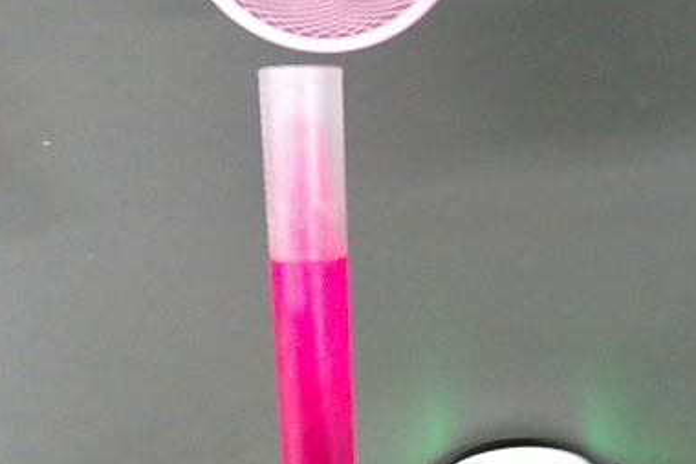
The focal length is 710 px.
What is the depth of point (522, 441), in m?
0.63
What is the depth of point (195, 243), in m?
0.45
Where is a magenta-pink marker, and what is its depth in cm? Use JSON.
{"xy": [299, 96], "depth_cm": 12.6}
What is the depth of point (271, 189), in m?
0.13
